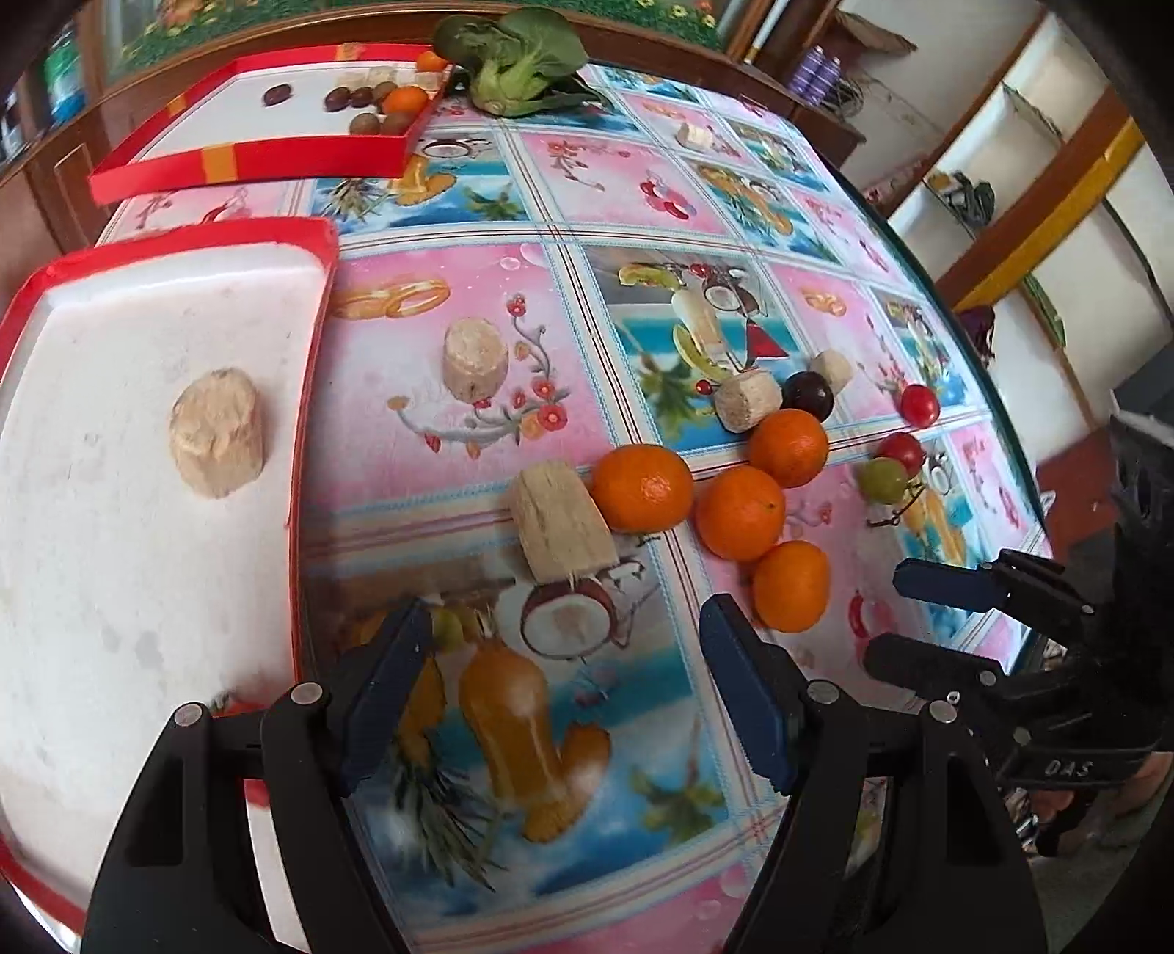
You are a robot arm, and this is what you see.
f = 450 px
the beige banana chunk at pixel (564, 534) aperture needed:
2.5 centimeters.
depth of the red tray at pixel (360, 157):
19.6 centimeters.
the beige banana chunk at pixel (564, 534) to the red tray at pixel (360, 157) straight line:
24.7 centimeters.
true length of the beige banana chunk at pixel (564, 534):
3.6 centimeters.
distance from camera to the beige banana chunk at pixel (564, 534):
13.1 centimeters.
